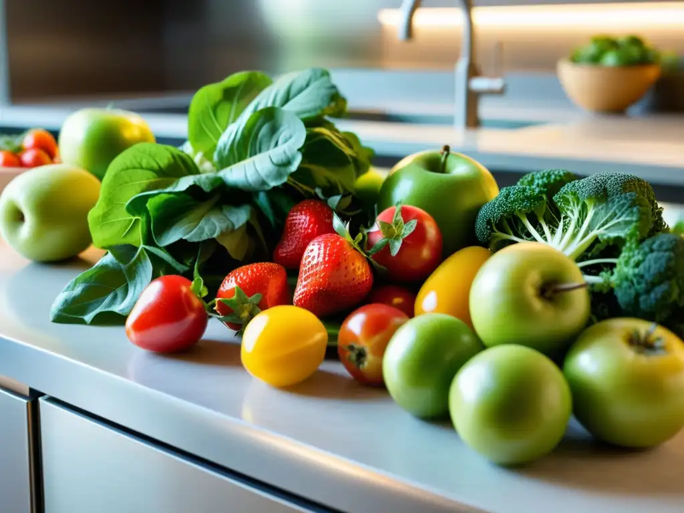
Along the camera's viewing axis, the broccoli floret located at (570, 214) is 733 mm out.
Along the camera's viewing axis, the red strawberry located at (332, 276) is 748 mm out.
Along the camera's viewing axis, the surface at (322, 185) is 860 mm out.
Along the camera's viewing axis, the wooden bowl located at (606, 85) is 1985 mm out.
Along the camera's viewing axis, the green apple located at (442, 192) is 821 mm out.
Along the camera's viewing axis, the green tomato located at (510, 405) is 620 mm out.
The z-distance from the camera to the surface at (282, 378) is 712 mm.
